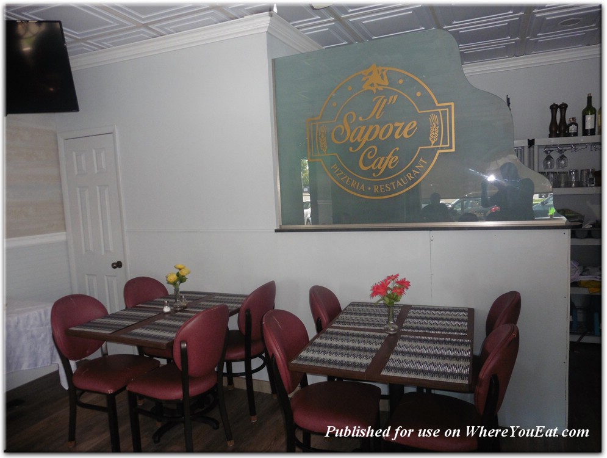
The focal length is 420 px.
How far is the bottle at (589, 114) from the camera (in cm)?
353.7
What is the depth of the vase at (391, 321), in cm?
216.2
